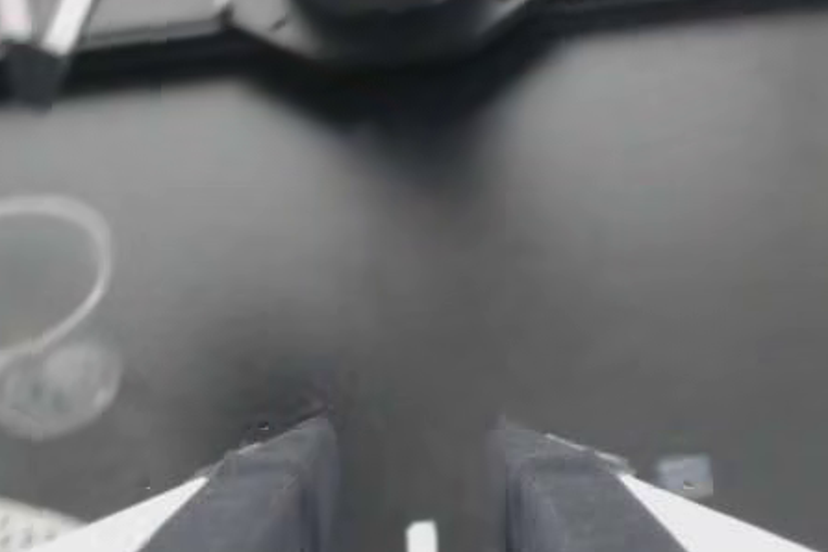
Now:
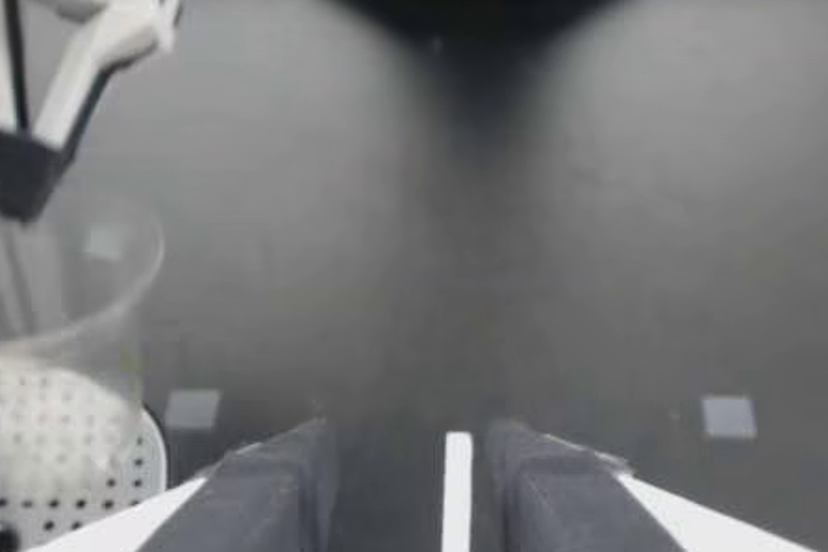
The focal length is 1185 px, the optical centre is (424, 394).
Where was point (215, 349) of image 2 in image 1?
[176, 461]
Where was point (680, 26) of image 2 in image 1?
[604, 85]
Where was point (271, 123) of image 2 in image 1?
[213, 226]
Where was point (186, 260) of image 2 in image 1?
[141, 374]
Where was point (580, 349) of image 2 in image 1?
[532, 422]
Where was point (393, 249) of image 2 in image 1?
[342, 341]
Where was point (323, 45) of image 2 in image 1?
[258, 142]
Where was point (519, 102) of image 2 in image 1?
[453, 179]
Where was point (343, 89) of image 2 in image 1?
[281, 185]
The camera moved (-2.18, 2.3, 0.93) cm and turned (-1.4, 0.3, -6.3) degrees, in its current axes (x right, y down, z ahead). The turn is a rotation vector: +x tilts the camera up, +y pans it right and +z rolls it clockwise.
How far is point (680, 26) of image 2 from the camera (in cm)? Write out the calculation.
In image 1: (604, 85)
Lens distortion: small
Corrected for the turn = (604, 85) rotated by (1.4, -0.3, 6.3) degrees = (633, 76)
Shift in y = 76 - 26 = 50 px
Pixels from centre = 76 - 394 = -318 px
Depth = (focal length * move down - pixels from centre * move ahead) / shift = (1185 * 2.3 - (-318) * 0.93) / 50 = (2725.5 - (-295.74)) / 50 = 3021.24 / 50 = 60.4 cm
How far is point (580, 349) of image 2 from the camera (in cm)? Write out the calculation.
In image 1: (532, 422)
Lens distortion: small
Corrected for the turn = (532, 422) rotated by (1.4, -0.3, 6.3) degrees = (524, 404)
Shift in x = 524 - 580 = -56 px
Pixels from centre = 524 - 424 = 100 px
Depth = (focal length * move right - pixels from centre * move ahead) / shift = (1185 * (-2.18) - 100 * 0.93) / (-56) = (-2583.3 - 93) / (-56) = -2676.3 / (-56) = 47.8 cm
